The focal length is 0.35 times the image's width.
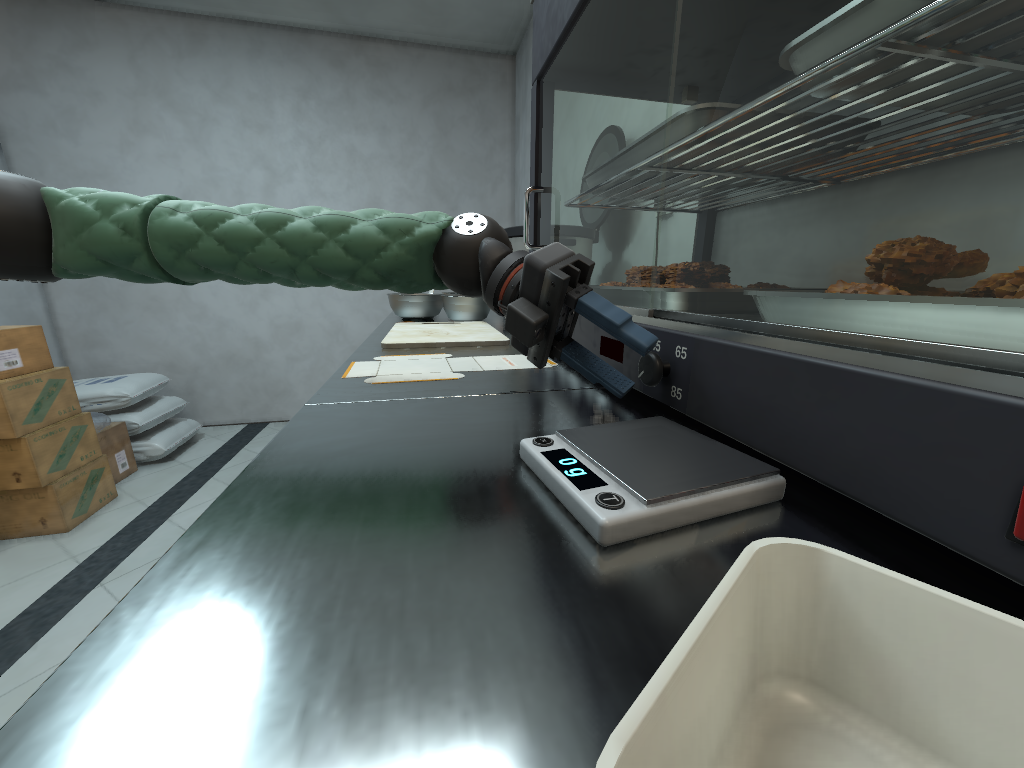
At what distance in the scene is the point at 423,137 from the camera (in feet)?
9.050

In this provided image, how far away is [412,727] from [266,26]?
359.7 centimetres

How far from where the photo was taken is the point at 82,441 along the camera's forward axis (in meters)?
1.796

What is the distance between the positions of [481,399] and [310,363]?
2957mm

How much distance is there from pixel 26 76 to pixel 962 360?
13.267 feet

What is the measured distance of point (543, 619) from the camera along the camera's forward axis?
0.488 ft

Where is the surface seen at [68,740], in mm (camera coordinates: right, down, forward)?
(-124, 99, 109)

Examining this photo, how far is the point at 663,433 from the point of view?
27.9cm

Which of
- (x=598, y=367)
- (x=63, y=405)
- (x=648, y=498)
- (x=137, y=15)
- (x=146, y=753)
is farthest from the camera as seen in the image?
(x=137, y=15)

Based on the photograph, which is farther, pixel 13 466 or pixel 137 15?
pixel 137 15

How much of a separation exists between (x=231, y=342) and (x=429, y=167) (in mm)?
1903

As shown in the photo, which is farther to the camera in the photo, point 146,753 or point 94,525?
point 94,525

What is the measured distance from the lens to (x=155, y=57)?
2.348 metres

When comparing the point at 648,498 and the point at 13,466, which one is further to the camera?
the point at 13,466

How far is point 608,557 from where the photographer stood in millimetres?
182

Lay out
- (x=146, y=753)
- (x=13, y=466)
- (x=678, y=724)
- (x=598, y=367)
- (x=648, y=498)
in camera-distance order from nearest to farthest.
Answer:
1. (x=678, y=724)
2. (x=146, y=753)
3. (x=648, y=498)
4. (x=598, y=367)
5. (x=13, y=466)

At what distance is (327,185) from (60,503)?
2245 millimetres

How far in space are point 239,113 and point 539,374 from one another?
3.159 meters

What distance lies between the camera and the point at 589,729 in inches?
4.42

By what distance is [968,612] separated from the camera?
9.6cm

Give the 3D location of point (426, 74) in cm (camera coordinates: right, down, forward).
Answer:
(-58.4, -211.3, 266.9)

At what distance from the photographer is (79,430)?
178.4cm

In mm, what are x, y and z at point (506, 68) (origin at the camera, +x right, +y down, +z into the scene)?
(-39, -2231, 2764)
